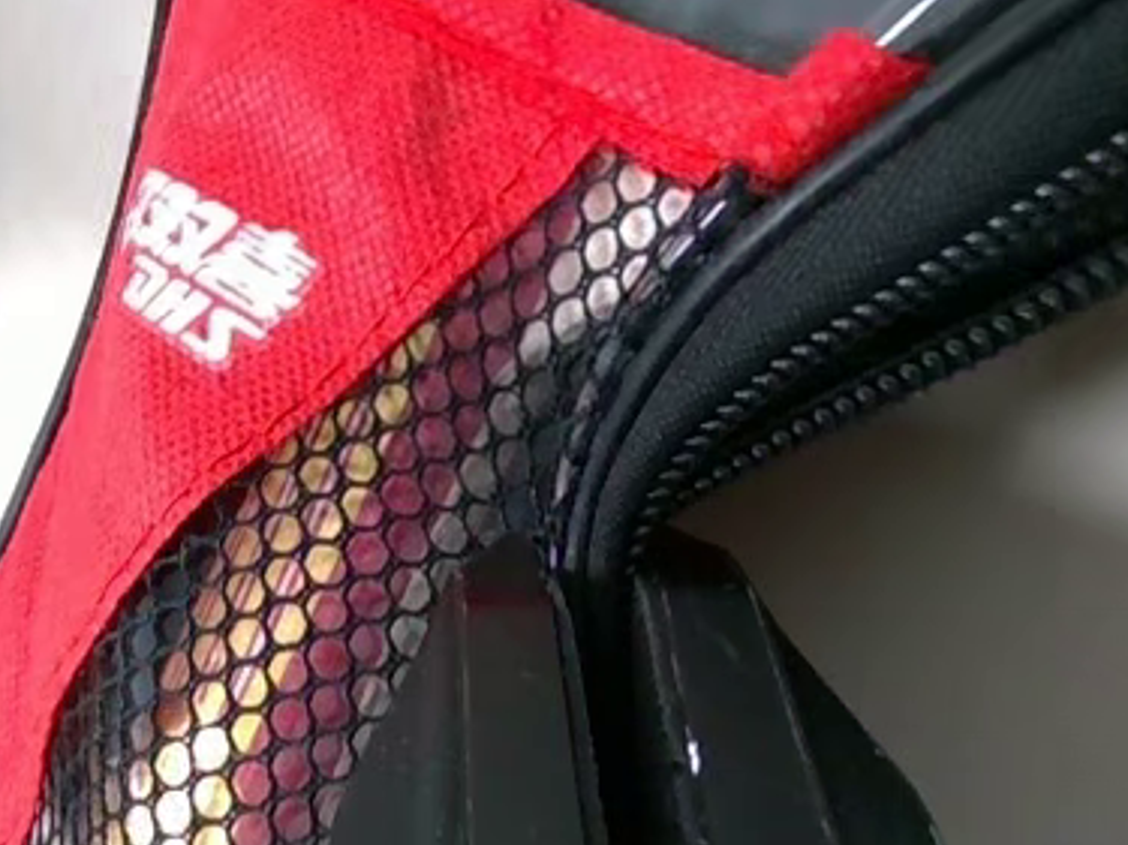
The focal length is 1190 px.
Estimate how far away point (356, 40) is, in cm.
11.4
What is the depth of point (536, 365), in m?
0.10
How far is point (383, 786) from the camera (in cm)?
7.0
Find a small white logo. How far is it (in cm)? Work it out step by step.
Pixel: (215, 278)
Edges: (174, 340), (233, 215)
Apparent size = √((233 - 174)² + (340 - 215)²) = 138 px
Real size ≈ 1.4 cm
Depth = focal length · real size / apparent size = 1190 · 1.4 / 138 = 12.1 cm
